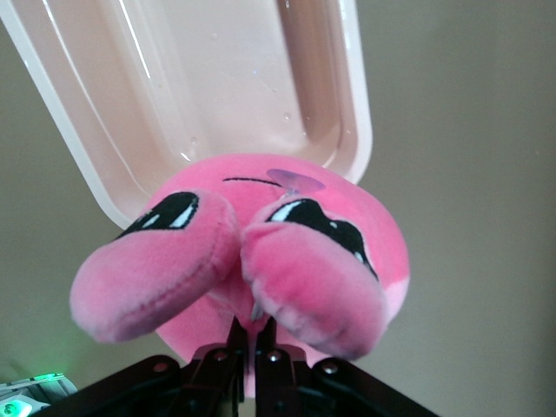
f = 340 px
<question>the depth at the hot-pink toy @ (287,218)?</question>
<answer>15.3 cm</answer>
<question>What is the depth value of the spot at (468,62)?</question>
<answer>38.2 cm</answer>
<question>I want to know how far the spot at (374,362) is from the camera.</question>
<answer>57.2 cm</answer>
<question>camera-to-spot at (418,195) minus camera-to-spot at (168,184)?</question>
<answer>24.4 cm</answer>
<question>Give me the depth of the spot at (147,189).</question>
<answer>35.1 cm</answer>
